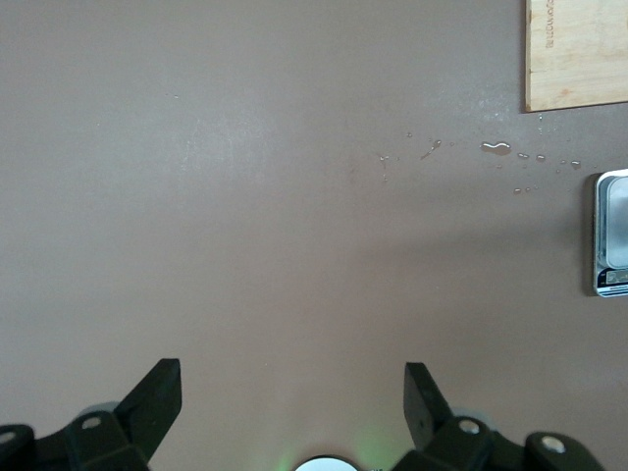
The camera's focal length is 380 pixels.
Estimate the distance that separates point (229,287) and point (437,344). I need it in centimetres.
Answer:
approx. 36.9 centimetres
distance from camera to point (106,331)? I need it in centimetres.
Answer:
approx. 65.4 centimetres
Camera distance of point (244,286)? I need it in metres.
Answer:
approx. 0.636 metres
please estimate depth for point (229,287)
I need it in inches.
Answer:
approx. 25.1 inches
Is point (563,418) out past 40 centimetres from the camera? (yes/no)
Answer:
yes
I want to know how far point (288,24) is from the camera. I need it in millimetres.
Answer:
approx. 552 millimetres
